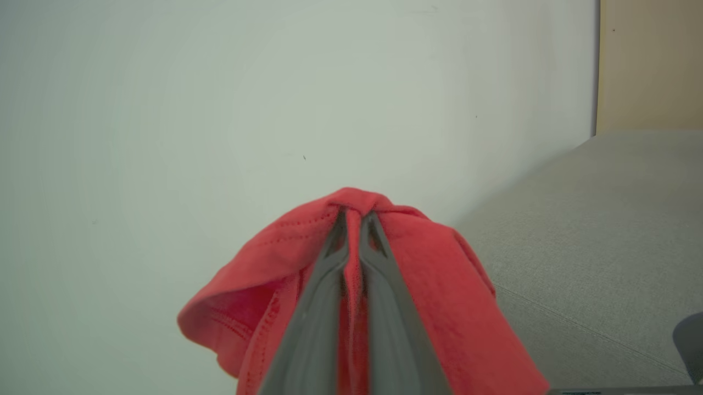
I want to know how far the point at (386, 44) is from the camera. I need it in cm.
59.1 cm or so.
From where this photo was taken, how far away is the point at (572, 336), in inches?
14.7 in from the camera.
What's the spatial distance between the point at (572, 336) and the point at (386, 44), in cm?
About 64.8 cm.
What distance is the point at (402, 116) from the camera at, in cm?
Around 65.2 cm.
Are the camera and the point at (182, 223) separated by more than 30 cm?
yes
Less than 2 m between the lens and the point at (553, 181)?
yes
